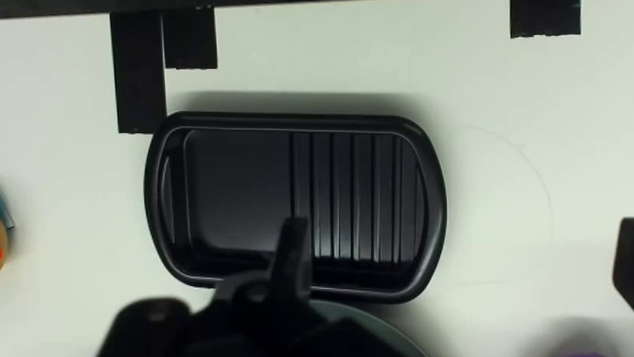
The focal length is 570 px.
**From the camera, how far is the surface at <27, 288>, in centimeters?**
approximately 59.8 cm

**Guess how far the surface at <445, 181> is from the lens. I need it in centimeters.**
approximately 45.5 cm

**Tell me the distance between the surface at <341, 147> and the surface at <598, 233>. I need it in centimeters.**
approximately 21.5 cm

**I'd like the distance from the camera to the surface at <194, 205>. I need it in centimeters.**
approximately 52.4 cm

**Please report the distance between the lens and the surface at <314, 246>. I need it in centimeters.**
approximately 49.8 cm

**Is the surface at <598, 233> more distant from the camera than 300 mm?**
yes

